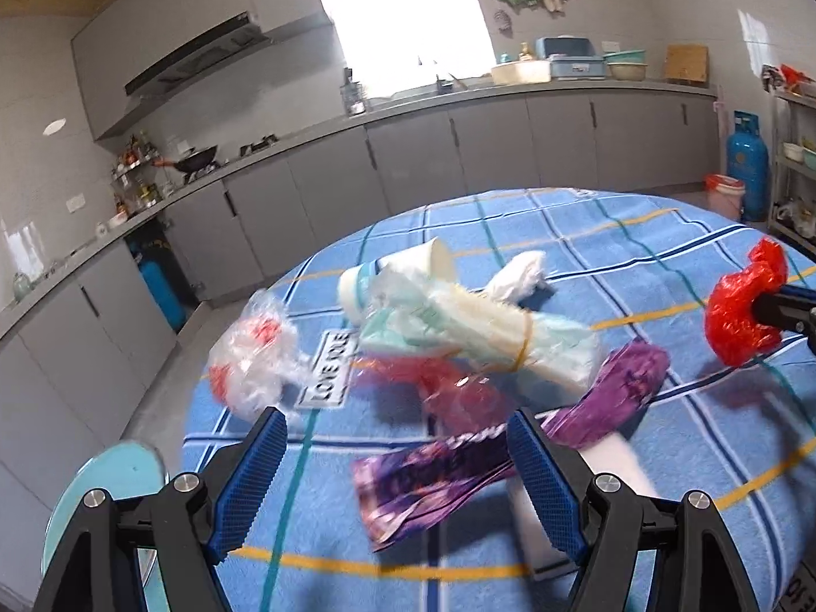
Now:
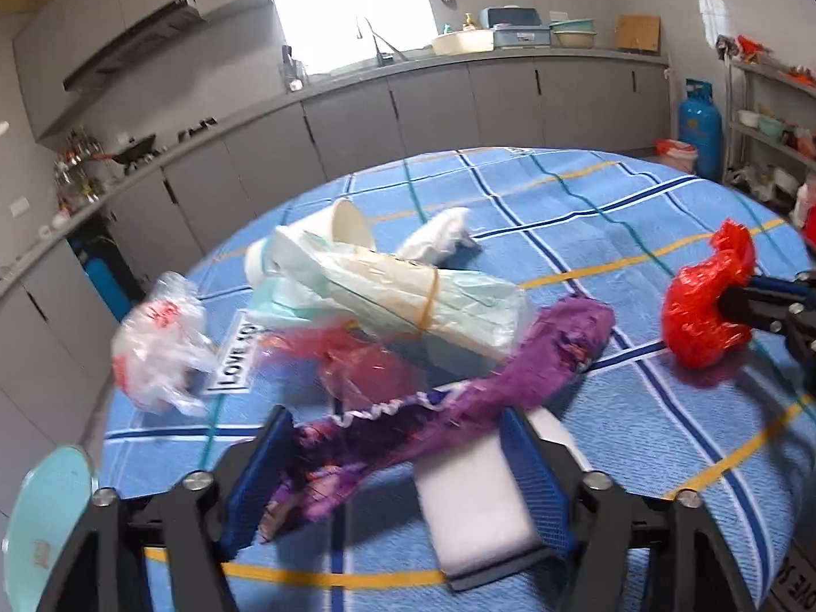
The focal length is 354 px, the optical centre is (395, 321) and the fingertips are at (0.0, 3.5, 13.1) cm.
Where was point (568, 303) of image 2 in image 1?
[632, 346]
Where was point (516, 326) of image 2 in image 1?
[592, 365]
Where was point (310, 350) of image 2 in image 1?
[410, 375]
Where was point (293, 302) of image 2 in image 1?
[405, 332]
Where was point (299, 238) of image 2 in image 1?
[412, 276]
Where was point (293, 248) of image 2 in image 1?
[404, 284]
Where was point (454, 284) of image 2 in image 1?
[544, 325]
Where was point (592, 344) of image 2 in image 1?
[652, 381]
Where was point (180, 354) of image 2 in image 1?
[280, 369]
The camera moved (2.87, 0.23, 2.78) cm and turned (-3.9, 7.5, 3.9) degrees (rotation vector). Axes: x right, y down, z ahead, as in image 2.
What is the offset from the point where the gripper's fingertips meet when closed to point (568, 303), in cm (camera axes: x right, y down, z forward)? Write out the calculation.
In image 1: (632, 346)
Lens distortion: too large to triangulate
Depth by eye ~ 15.3 cm
Right of the camera ~ 8.1 cm
Down from the camera ~ -0.9 cm
Offset = (right, down, depth) - fingertips = (8.1, -0.9, 15.3) - (0.0, 3.5, 13.1) = (8.1, -4.4, 2.2) cm
Would the fingertips close on that exact spot? no
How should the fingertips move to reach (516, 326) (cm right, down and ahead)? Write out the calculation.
In image 1: (592, 365)
Lens distortion: too large to triangulate
Depth by eye ~ 14.5 cm
Right of the camera ~ 5.2 cm
Down from the camera ~ 0.2 cm
Offset = (right, down, depth) - fingertips = (5.2, 0.2, 14.5) - (0.0, 3.5, 13.1) = (5.2, -3.3, 1.4) cm
Would the fingertips close on that exact spot? no
